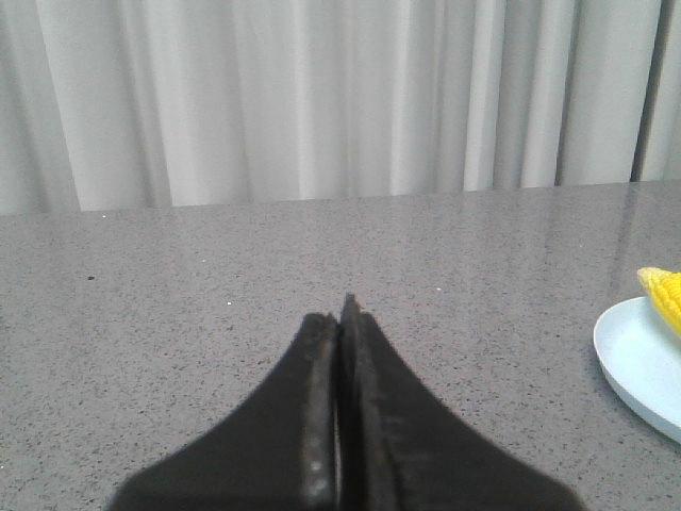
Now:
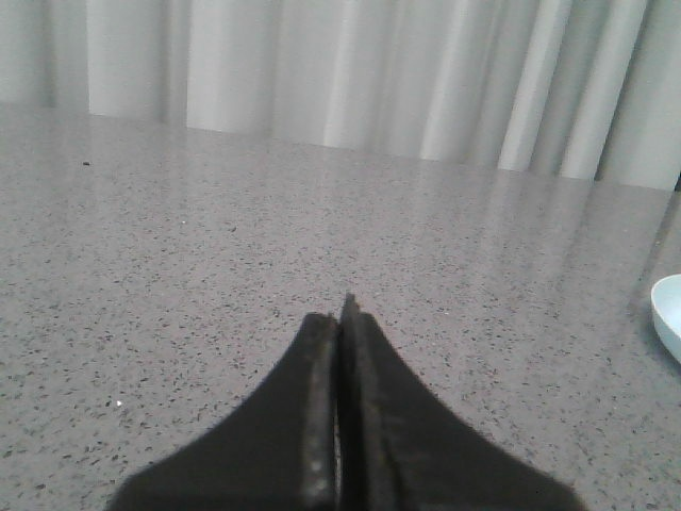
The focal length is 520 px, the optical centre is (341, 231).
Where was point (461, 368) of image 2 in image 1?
hidden
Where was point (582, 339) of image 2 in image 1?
[538, 383]
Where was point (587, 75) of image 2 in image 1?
[530, 91]
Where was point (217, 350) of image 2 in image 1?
hidden
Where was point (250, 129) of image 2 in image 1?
[231, 196]
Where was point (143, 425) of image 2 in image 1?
out of view
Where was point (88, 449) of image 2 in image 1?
out of view
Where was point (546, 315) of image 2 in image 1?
[507, 363]
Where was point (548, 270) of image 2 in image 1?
[509, 310]
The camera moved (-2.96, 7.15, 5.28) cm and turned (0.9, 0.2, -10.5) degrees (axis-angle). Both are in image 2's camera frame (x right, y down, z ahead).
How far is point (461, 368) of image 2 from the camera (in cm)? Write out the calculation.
Same point in image 1: hidden, so can't triangulate
Depth by eye ≈ 27.0 cm
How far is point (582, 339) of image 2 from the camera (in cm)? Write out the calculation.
Same point in image 1: (538, 383)
Lens distortion: small
With the camera's turn undone = (538, 383) rotated by (-0.9, -0.2, 10.5) degrees = (505, 425)
Disparity in y = 425 − 339 = 86 px
Pixels from centre = 425 − 231 = 194 px
Depth = (focal length × move down − pixels from centre × move ahead) ÷ disparity = (520 × 7.15 − 194 × 5.28) ÷ 86 = (3718 − 1024.32) ÷ 86 = 2693.68 ÷ 86 = 31.3 cm
